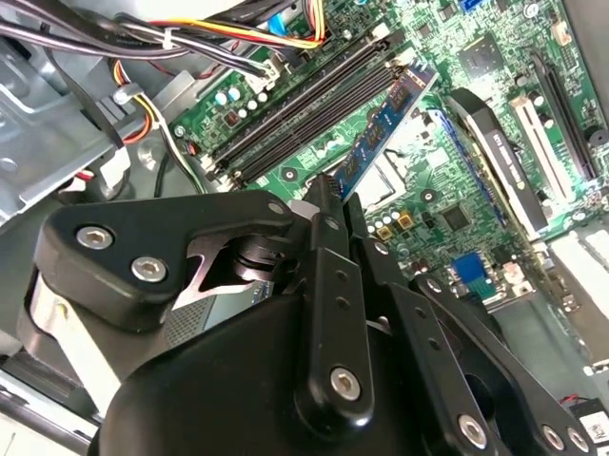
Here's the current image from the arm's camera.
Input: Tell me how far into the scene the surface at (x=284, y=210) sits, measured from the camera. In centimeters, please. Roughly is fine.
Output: ~12 centimeters
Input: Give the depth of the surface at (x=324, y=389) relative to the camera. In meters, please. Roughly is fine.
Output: ~0.06 meters
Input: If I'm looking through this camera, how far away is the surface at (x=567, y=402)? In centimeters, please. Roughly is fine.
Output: ~20 centimeters
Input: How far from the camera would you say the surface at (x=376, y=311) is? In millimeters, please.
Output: ~102 millimeters
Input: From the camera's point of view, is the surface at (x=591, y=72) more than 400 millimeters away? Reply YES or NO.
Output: NO
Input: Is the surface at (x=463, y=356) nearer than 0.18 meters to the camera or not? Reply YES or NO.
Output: YES
